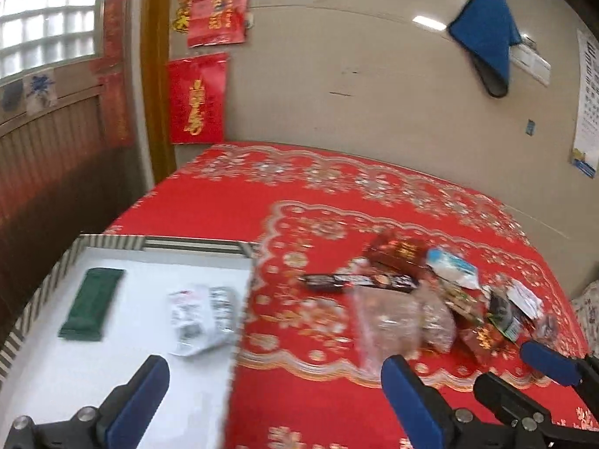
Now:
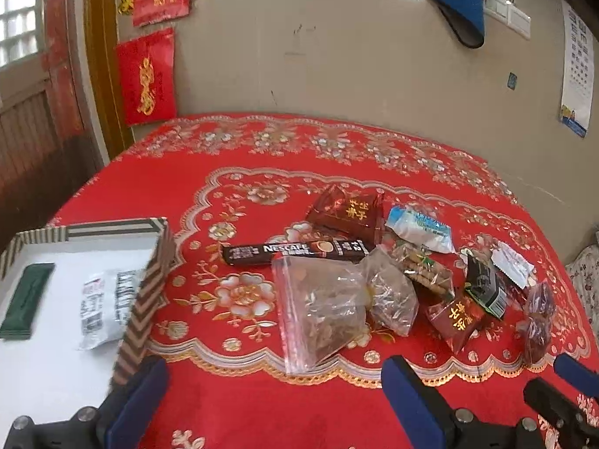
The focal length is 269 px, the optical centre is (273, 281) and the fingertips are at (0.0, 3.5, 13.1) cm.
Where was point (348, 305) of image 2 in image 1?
[409, 327]
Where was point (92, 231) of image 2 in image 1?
[174, 245]
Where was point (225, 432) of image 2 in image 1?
[315, 427]
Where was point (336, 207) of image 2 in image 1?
[391, 247]
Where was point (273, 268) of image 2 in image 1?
[345, 294]
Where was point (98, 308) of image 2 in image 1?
[195, 318]
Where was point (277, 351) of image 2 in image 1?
[354, 362]
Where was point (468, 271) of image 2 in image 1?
[490, 304]
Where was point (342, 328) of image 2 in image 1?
[404, 343]
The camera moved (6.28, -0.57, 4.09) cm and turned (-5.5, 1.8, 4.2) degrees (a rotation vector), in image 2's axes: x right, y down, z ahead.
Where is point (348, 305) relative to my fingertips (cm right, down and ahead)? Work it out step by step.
Same point in image 1: (409, 327)
Lens distortion: too large to triangulate
Depth by eye ≈ 16.8 cm
Right of the camera ≈ 4.8 cm
Down from the camera ≈ 1.6 cm
From the fingertips = (right, down, depth) − fingertips = (4.8, 1.6, 16.8) − (0.0, 3.5, 13.1) = (4.8, -1.9, 3.7) cm
Between the fingers? no
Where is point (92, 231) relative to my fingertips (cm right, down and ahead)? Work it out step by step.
Same point in image 1: (174, 245)
Lens distortion: too large to triangulate
Depth by eye ≈ 21.8 cm
Right of the camera ≈ -18.0 cm
Down from the camera ≈ -4.9 cm
From the fingertips = (right, down, depth) − fingertips = (-18.0, -4.9, 21.8) − (0.0, 3.5, 13.1) = (-18.0, -8.4, 8.7) cm
Between the fingers? no
